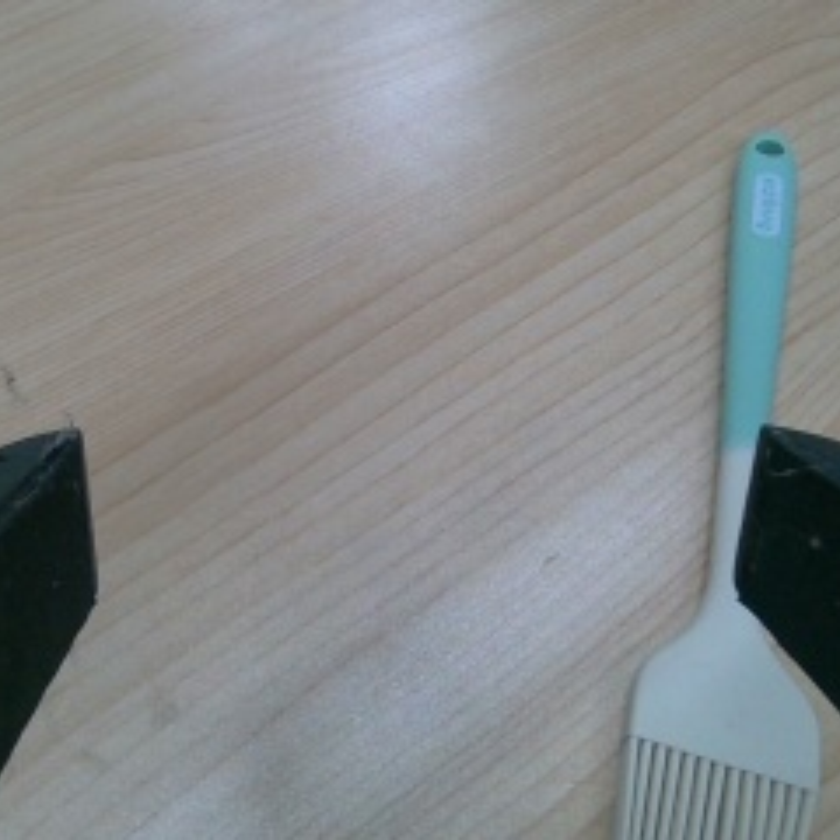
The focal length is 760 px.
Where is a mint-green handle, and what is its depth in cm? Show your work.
Position in the image: (761, 225)
Edge pixels: (730, 288), (786, 293)
Size in the image = √((786 - 730)² + (293 - 288)²) = 56 px
True size ≈ 1.3 cm
Distance = focal length · true size / size in the image = 760 · 1.3 / 56 = 17.6 cm
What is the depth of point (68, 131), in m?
0.260
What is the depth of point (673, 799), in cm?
13.0
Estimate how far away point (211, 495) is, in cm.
17.9
